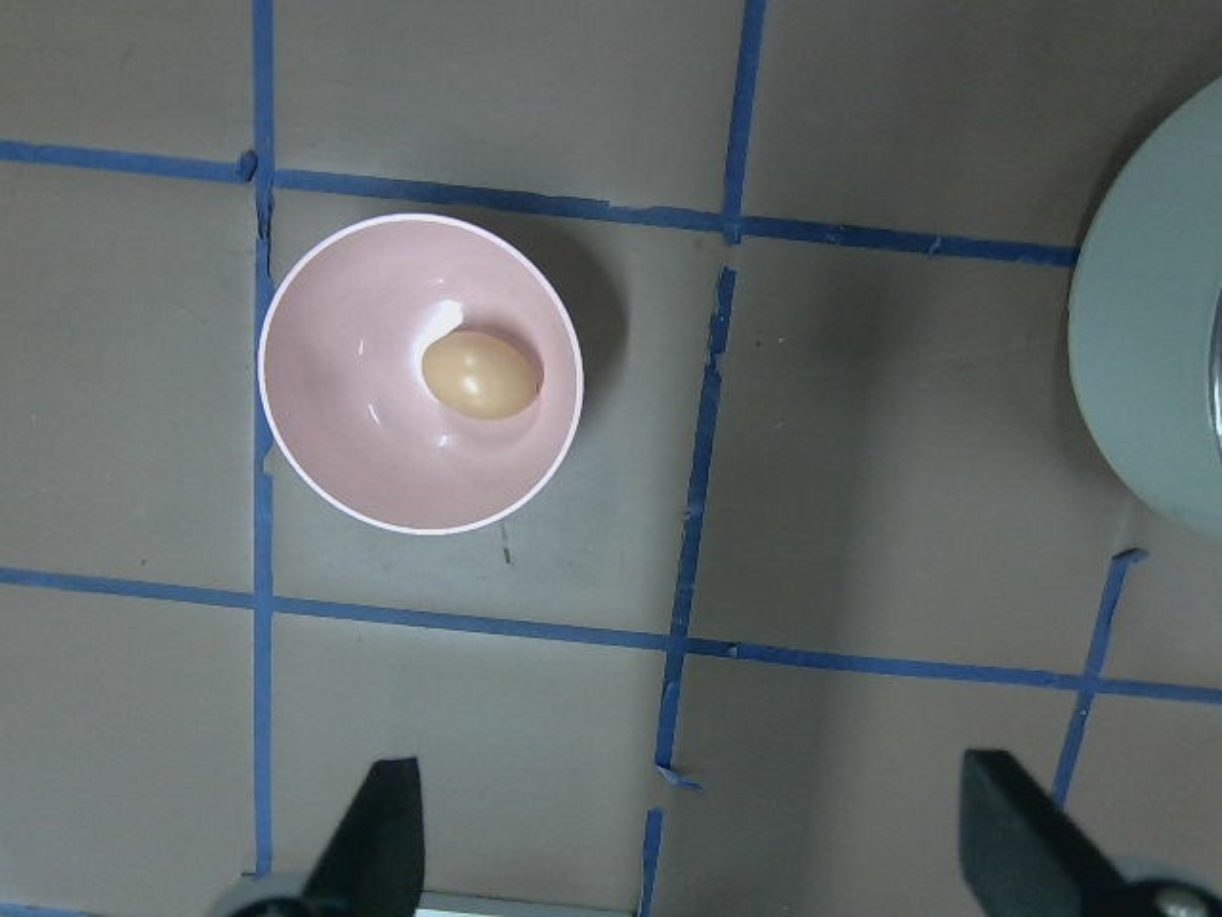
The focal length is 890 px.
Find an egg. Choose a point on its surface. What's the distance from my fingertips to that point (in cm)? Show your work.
Where the fingertips would meet: at (684, 779), depth ~ 16.0 cm
Egg: at (478, 373), depth ~ 43.5 cm
Forward = object depth - fingertip depth = 43.5 - 16.0 = 27.5 cm
Right of the fingertips ~ -8.0 cm
Down from the fingertips ~ -10.1 cm
Total distance = sqrt(forward**2 + right**2 + down**2) = sqrt(27.5**2 + (-8.0)**2 + (-10.1)**2) = 30.4 cm
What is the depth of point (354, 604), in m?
0.511
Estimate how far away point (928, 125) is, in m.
0.437
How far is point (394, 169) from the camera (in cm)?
44.9
